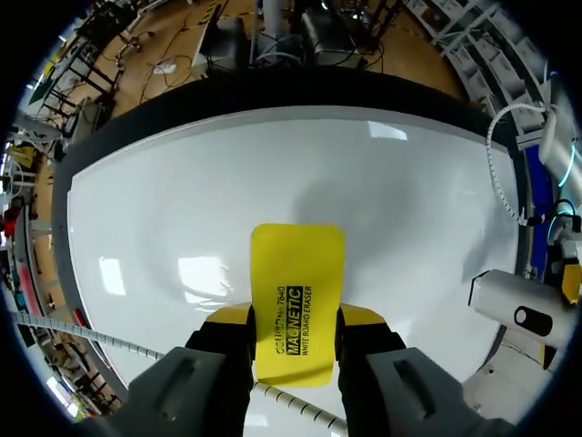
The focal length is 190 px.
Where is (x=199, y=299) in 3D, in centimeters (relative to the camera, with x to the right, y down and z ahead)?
(-9.7, 7.7, 16.5)

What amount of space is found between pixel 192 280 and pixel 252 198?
10.2 cm

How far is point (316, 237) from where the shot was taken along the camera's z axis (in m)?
0.092

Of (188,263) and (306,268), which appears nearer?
(306,268)

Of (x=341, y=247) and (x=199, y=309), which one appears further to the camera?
(x=199, y=309)

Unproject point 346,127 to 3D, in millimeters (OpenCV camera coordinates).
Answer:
(50, -95, 169)

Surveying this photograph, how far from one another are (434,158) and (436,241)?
9.9cm

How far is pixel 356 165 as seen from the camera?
0.171 metres

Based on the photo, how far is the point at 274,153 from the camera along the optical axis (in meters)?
0.166

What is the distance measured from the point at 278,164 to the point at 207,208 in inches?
3.01

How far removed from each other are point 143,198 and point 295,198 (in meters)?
0.165

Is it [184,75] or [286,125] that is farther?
[184,75]

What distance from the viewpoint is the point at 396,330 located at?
18.1 centimetres

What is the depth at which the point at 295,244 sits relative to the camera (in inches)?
3.60

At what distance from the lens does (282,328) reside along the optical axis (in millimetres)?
89

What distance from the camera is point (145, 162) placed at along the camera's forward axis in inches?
6.17

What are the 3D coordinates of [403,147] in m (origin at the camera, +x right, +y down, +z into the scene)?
(0.117, -0.082, 0.173)

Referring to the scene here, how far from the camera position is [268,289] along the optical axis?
90 mm

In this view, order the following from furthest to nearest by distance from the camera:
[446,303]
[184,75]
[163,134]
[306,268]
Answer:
[184,75] → [446,303] → [163,134] → [306,268]

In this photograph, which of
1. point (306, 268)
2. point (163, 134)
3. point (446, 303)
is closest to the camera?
point (306, 268)

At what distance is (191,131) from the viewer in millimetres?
159

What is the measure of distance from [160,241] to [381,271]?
22.8 cm

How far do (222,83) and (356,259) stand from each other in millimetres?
237
